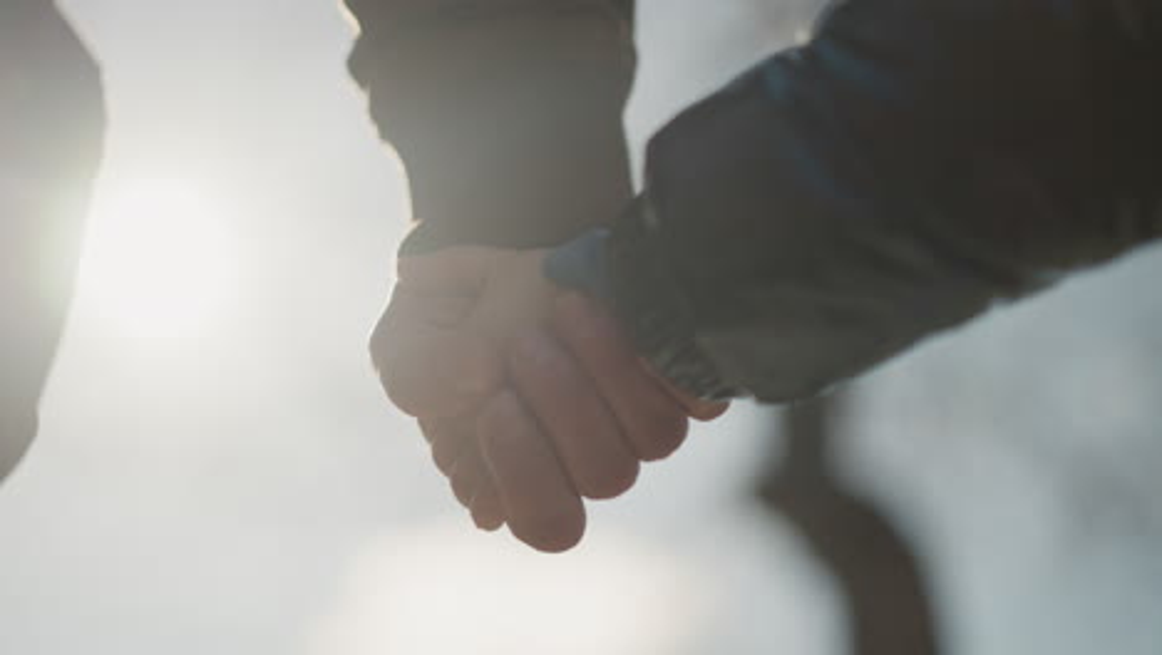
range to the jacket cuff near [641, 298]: 52 centimeters.
